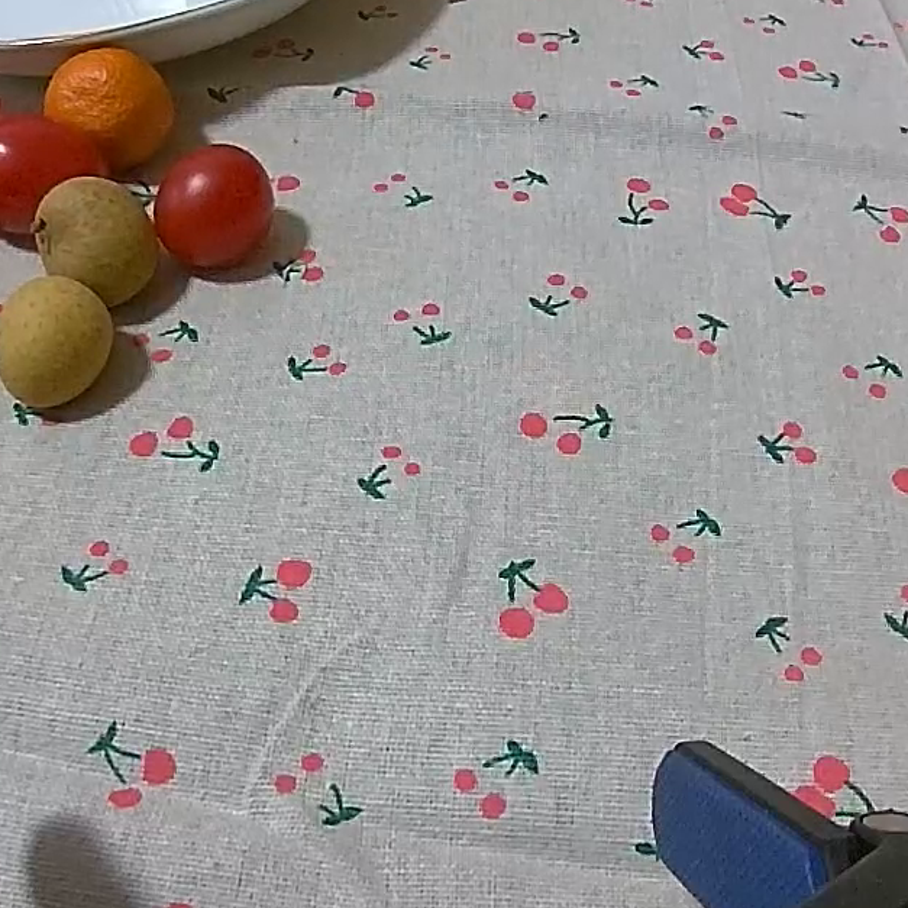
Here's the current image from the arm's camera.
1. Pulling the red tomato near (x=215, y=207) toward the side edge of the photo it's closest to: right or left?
left
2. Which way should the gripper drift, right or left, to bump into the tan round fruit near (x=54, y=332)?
left
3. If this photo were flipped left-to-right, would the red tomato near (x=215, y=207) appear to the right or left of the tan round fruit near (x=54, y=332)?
left
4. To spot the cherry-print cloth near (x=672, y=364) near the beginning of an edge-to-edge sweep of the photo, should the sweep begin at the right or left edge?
right
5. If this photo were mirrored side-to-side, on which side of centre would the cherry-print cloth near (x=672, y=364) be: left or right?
left
